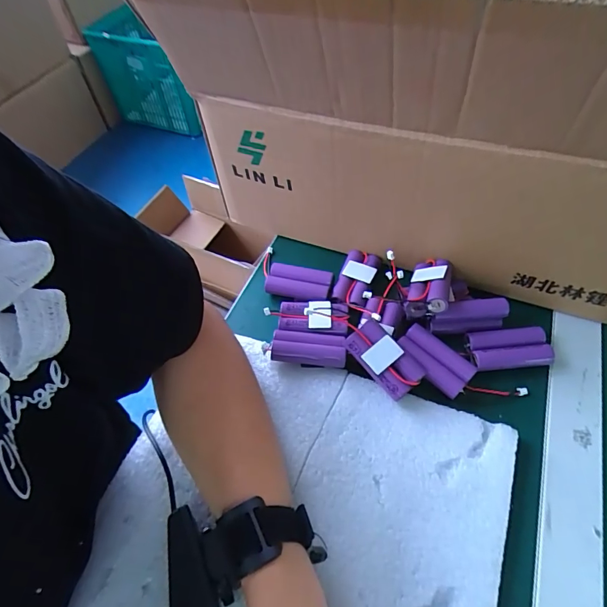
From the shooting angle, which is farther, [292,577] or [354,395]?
[354,395]

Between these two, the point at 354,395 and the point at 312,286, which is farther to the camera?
the point at 312,286

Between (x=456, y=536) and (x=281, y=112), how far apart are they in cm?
34.3

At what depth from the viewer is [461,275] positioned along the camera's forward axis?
0.404 meters

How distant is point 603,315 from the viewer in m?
0.372

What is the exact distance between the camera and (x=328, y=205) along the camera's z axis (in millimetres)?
404

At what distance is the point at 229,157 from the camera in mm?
403

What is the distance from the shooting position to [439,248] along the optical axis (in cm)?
39.1

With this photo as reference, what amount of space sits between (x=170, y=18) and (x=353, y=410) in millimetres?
328

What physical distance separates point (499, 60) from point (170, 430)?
0.314 m

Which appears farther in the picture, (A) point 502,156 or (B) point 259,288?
(B) point 259,288

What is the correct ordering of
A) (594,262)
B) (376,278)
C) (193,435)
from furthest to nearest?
(376,278), (594,262), (193,435)

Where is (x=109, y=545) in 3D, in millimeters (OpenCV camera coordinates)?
(-135, 168, 283)

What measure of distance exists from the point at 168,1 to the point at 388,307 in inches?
11.74

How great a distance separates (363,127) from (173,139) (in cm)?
179.3

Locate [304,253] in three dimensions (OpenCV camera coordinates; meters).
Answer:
(0.001, -0.057, 0.459)

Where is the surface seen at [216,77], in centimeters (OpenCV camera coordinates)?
(-7.1, -18.4, 33.3)

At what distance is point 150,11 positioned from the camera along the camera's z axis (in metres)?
0.292

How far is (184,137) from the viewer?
1851 mm

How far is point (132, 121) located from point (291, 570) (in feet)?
6.931

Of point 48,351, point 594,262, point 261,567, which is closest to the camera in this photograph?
point 48,351

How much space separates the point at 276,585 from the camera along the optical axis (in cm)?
22.3

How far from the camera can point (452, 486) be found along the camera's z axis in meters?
0.298
